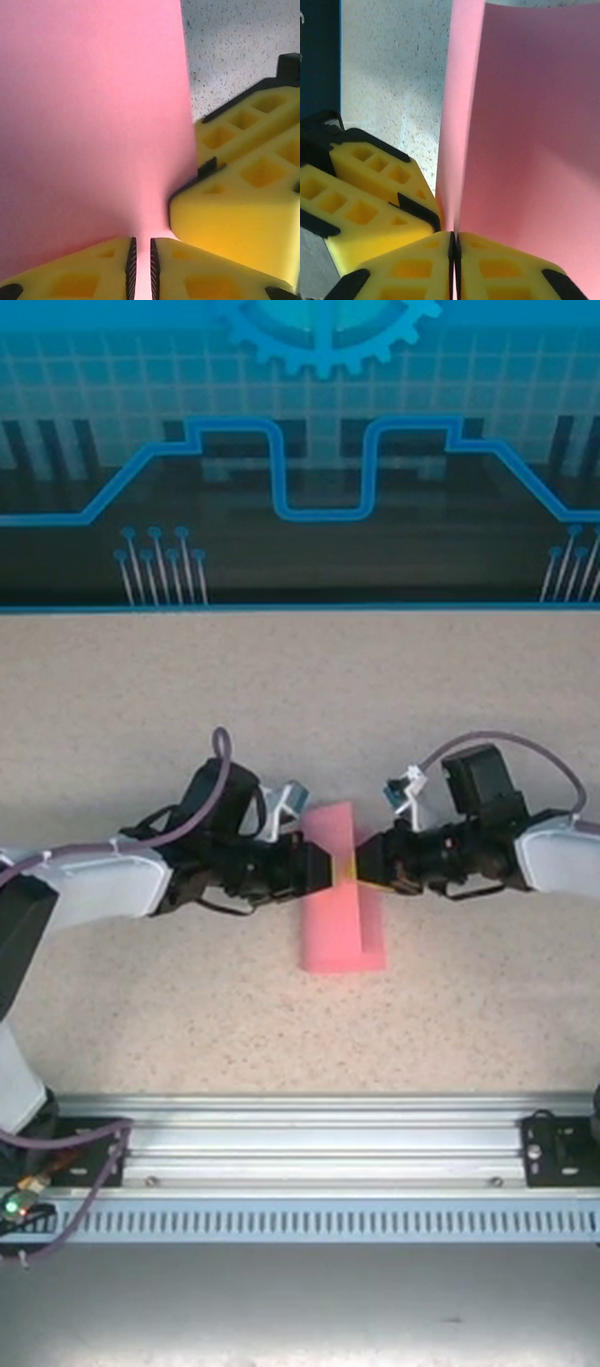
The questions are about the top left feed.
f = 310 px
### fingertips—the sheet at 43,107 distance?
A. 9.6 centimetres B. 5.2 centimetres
B.

